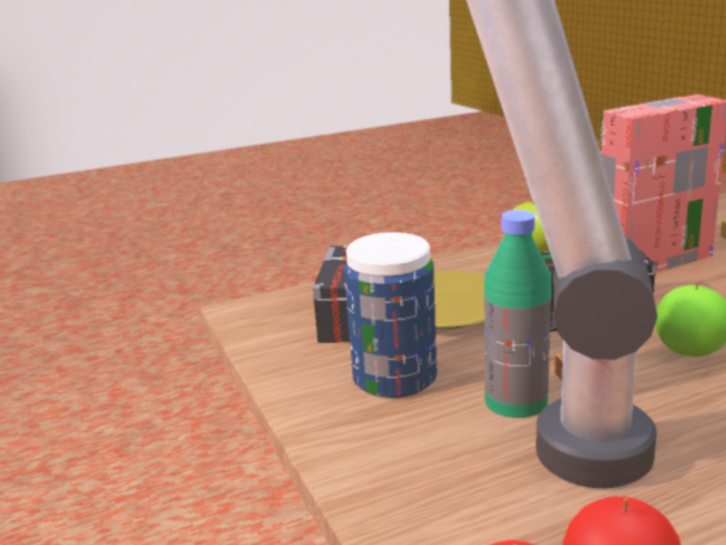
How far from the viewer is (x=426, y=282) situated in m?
0.831

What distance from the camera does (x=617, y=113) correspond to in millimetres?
1042

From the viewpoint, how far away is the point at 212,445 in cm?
230.9

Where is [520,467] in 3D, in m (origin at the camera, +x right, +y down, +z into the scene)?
(0.139, 0.172, 0.746)

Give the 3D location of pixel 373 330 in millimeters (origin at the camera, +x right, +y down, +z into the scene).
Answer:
(10, 57, 837)

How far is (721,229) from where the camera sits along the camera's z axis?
1217 millimetres

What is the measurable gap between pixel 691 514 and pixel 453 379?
0.947 ft

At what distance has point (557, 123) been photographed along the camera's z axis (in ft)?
2.037

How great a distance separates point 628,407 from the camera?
0.712 meters

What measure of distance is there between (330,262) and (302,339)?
0.101 metres

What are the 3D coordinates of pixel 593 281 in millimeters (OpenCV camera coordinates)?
(176, 7, 648)

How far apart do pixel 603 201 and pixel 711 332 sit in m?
0.304

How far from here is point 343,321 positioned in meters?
0.977

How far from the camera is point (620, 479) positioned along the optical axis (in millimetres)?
705

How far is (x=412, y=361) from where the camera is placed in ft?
2.788
